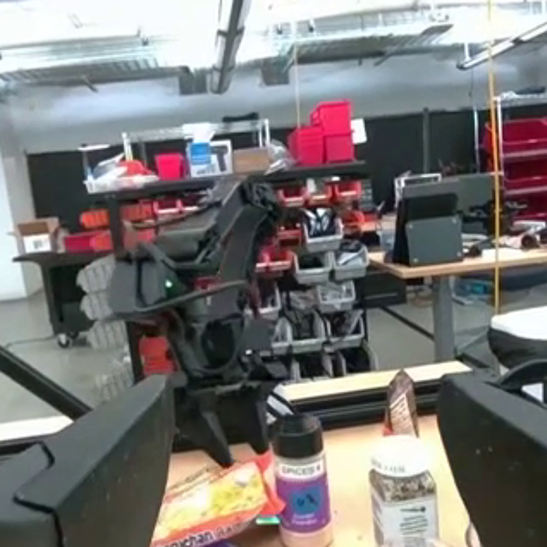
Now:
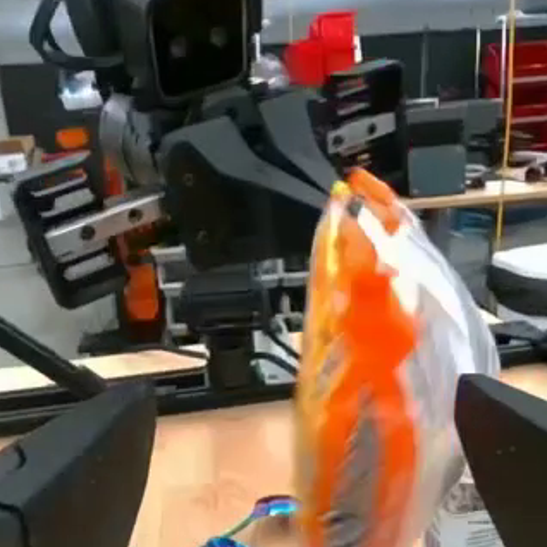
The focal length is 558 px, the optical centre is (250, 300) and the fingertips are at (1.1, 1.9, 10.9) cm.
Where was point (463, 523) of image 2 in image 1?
[396, 511]
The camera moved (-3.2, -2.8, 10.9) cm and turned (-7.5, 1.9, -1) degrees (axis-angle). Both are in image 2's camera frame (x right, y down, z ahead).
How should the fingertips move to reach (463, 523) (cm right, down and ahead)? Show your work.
Same point in image 1: (396, 511)
Lens distortion: small
With the camera's turn undone = (396, 511) rotated by (7.5, -1.9, 1) degrees = (368, 432)
Shift in x = 368 - 463 = -95 px
Pixels from centre = 368 - 250 = 118 px
Depth = (focal length · move right - pixels from centre · move ahead) / shift = (558 · (-3.2) - 118 · 10.9) / (-95) = (-1785.6 - 1286.2) / (-95) = -3071.8 / (-95) = 32.3 cm
Right of the camera ≈ 12.5 cm
Down from the camera ≈ 13.1 cm
Offset = (right, down, depth) - fingertips = (12.5, 13.1, 32.3) - (1.1, 1.9, 10.9) = (11.4, 11.2, 21.4) cm
Would the fingertips close on that exact spot? no
